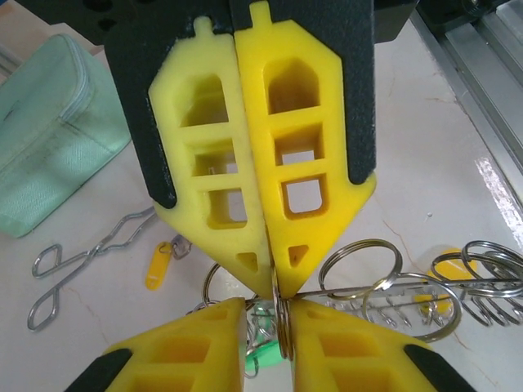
### Euclidean distance, fingertips → the forceps at pixel (105,242)? Use centimeters. A rough figure will do.
34 cm

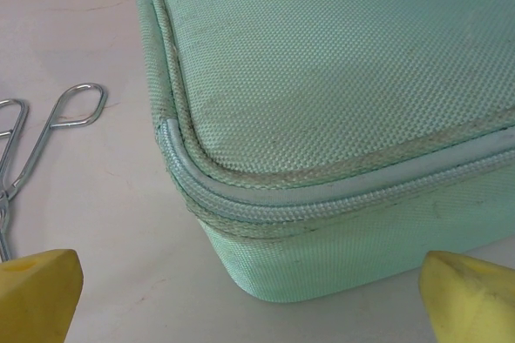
### Euclidean distance, fingertips → the bag at pixel (343,94)? Use centimeters. A rough figure will do.
6 cm

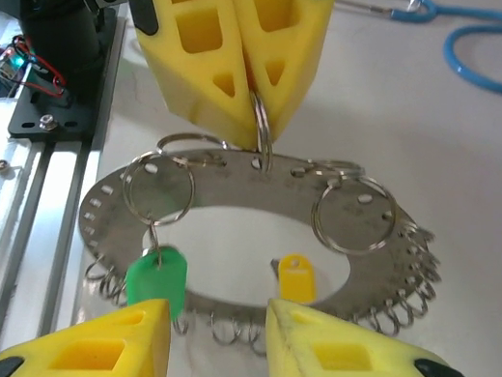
### Euclidean distance, fingertips → the green key at pixel (155,280)? Use centimeters. A rough figure will do.
4 cm

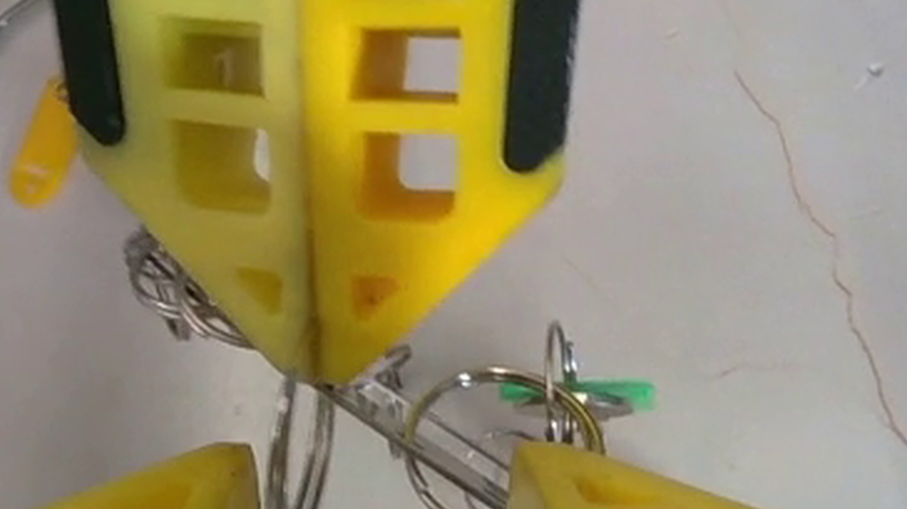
### Euclidean distance, fingertips → the yellow key at pixel (41,150)? Use centimeters. A rough figure will do.
26 cm

